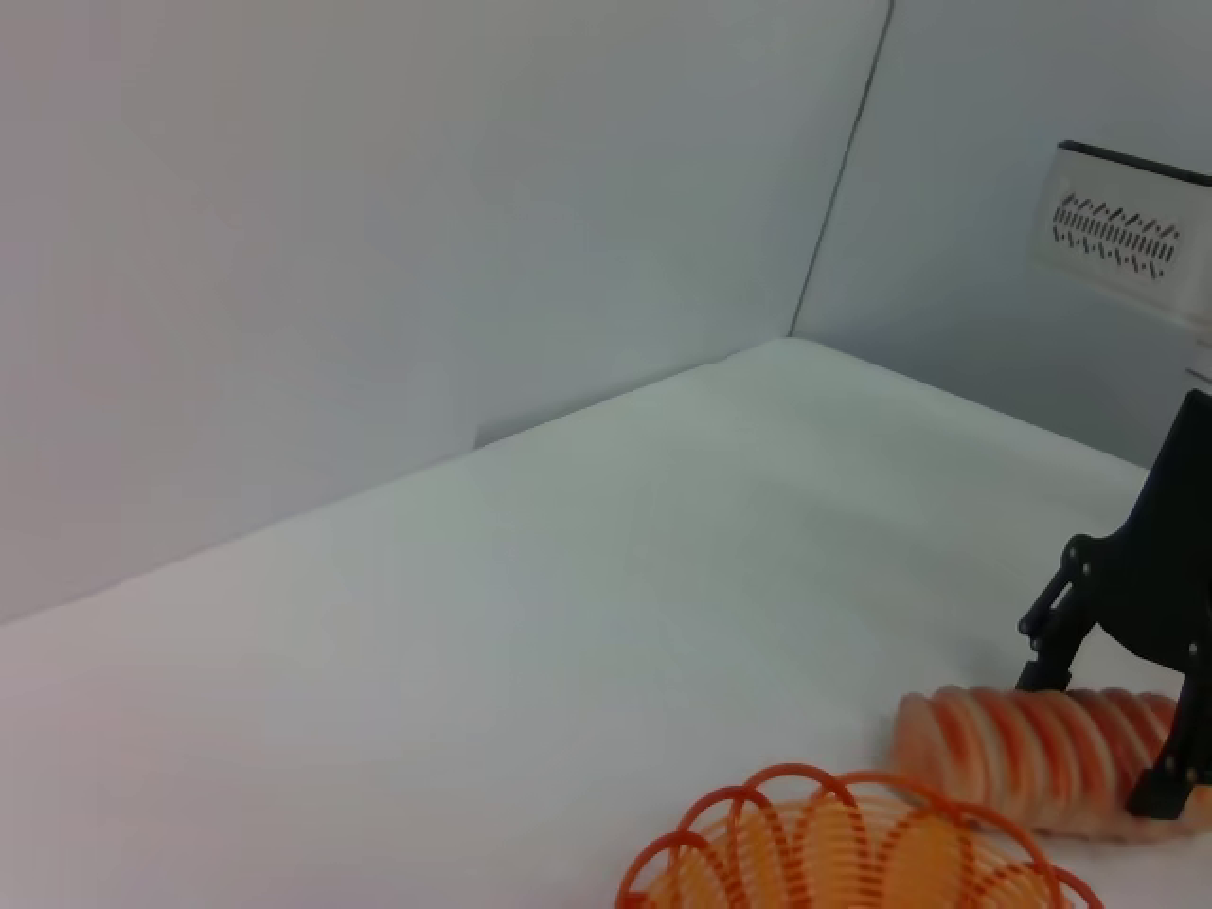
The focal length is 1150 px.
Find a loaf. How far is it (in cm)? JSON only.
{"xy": [1002, 748], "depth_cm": 40.8}
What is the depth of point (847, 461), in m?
0.710
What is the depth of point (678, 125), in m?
0.645
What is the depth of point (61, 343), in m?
0.390
